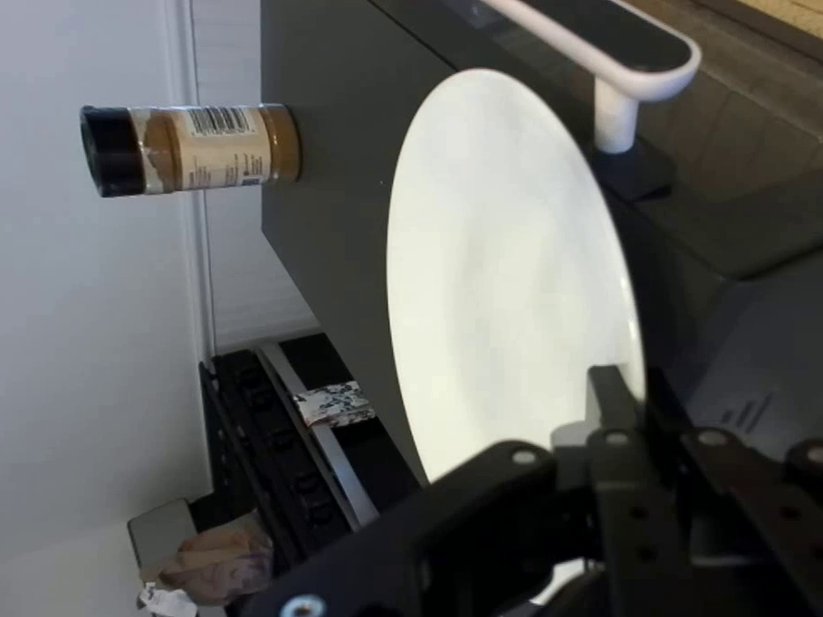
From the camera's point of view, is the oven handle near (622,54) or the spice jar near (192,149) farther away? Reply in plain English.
That would be the spice jar.
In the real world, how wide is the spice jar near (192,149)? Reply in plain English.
roughly 4.4 cm
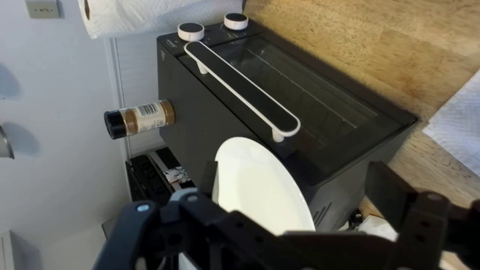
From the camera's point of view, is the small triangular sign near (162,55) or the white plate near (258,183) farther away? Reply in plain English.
That would be the small triangular sign.
